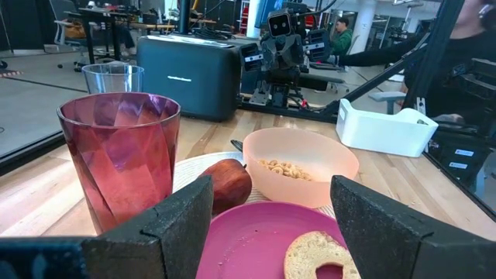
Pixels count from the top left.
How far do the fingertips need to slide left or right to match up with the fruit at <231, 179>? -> Left: 1.3 in
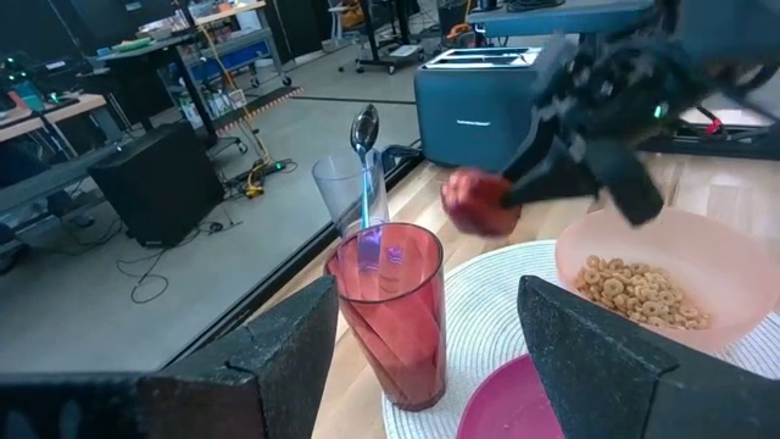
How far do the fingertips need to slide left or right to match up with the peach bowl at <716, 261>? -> Right: 12.0 in
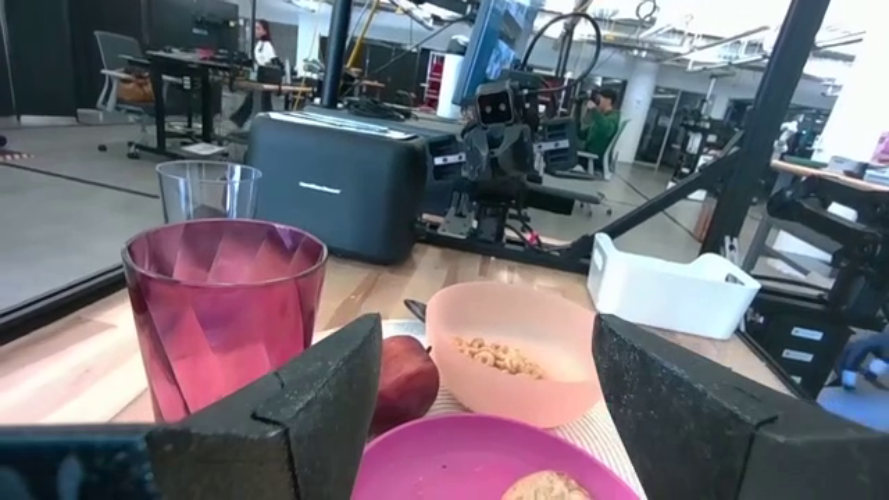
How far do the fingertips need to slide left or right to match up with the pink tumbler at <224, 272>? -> Left: 5.3 in
